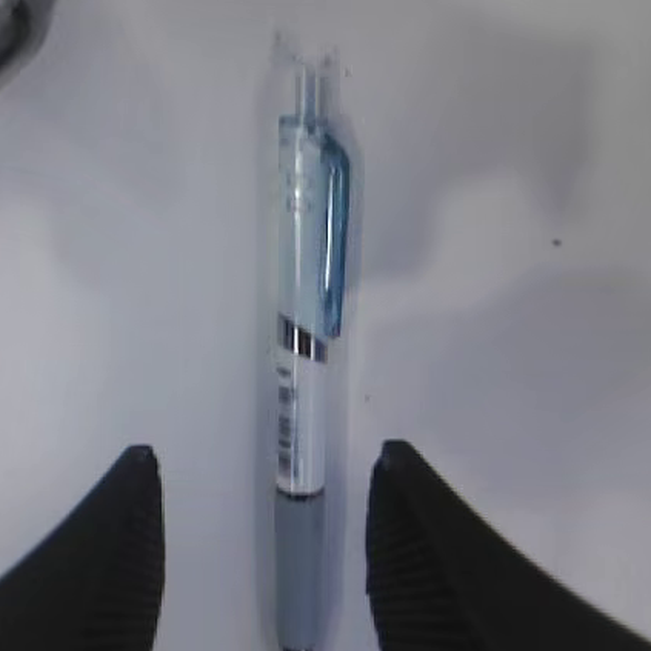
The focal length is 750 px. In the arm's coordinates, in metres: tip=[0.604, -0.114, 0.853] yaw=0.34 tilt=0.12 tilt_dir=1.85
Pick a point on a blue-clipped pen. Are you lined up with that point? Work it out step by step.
Blue-clipped pen: pixel (303, 367)
Going straight down, the gripper lands at: (254, 337)
Offset right in the image: about 0.012 m
Offset up in the image: about -0.005 m
Image right, in the arm's axes = (cos(yaw), sin(yaw)) = (cos(0.34), sin(0.34)) = (0.943, 0.333)
Image up, in the arm's axes = (-sin(yaw), cos(yaw)) = (-0.333, 0.943)
Move = offset right * image right + offset up * image up = 0.012 * (0.943, 0.333) + (-0.005) * (-0.333, 0.943) = (0.013, -0.001) m
Goal = tip + move = (0.604, -0.114) + (0.013, -0.001) = (0.617, -0.115) m
Length of the move = sqrt(0.013^2 + (-0.001)^2) = 0.013 m
Lined up (within 0.02 m)? 0.013 < 0.02, so yes
